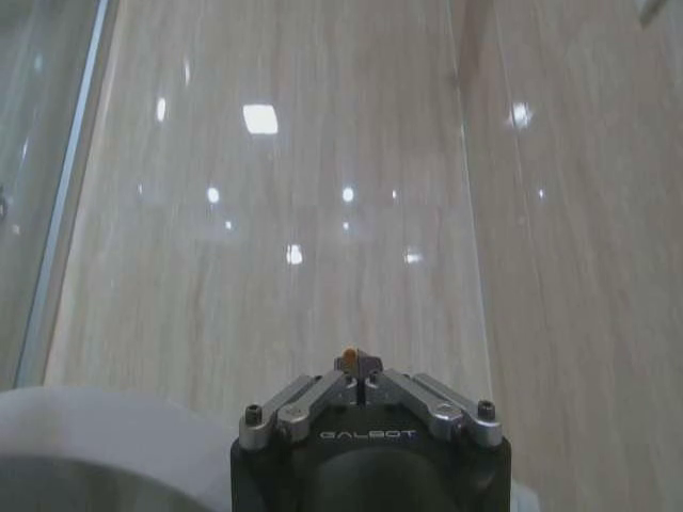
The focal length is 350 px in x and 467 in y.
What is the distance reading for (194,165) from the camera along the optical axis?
869 mm

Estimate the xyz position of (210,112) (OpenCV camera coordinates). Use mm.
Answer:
(-355, -297, 909)

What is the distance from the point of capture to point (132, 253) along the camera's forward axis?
0.81 metres

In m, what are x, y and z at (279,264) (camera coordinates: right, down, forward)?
(-0.152, 0.002, 0.800)

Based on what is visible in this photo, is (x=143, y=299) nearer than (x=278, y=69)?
Yes

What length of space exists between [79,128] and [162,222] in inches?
12.33

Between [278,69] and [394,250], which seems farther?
[278,69]

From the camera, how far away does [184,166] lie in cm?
86.8

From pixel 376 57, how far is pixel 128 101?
0.68 meters

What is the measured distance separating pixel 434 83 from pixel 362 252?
1.400 feet

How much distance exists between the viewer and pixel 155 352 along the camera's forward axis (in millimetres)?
748

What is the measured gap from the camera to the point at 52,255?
798mm

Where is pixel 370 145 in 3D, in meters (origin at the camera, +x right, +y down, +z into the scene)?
(0.066, -0.225, 0.886)

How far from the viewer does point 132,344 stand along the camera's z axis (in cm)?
75.6

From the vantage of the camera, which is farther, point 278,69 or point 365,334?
point 278,69

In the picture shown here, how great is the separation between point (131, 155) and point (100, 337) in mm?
353

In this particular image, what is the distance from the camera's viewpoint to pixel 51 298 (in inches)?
30.95

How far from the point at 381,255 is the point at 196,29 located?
0.74m

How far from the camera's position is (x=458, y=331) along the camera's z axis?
760 millimetres

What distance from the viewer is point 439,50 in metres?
0.98

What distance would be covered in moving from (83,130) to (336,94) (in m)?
0.66
